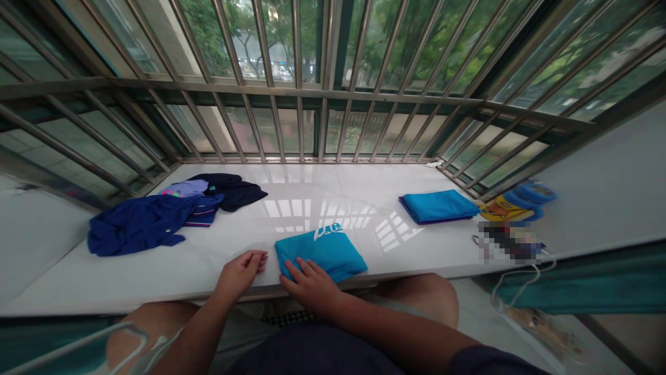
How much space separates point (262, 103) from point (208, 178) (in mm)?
486

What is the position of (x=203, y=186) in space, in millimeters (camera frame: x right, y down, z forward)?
(-494, 21, 640)

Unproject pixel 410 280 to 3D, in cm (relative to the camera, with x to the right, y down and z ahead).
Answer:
(31.4, 49.6, 61.6)

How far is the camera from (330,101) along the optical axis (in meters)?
0.67

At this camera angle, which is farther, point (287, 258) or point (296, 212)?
point (296, 212)

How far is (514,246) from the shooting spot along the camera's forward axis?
57.8 cm

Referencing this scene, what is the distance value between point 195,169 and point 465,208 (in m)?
1.21

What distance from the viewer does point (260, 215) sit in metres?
1.35

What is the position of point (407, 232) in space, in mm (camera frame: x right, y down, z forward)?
(670, 563, 1367)

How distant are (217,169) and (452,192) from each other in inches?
42.41

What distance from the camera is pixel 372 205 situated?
1.20 metres

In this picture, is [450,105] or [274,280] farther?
[450,105]

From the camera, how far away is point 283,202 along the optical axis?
4.150 feet

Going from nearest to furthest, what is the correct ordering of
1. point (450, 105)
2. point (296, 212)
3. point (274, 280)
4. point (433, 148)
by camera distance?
point (274, 280)
point (450, 105)
point (433, 148)
point (296, 212)

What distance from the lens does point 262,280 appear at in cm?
43.1

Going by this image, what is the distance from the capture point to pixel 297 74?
21.62 inches

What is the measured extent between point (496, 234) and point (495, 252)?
0.305ft

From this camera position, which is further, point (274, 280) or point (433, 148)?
point (433, 148)

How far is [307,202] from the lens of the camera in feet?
4.47

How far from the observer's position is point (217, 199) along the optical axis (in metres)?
0.58

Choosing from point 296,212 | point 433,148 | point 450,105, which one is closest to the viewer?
point 450,105

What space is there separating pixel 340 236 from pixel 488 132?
912 millimetres

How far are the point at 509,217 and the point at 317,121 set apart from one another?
92.9 cm
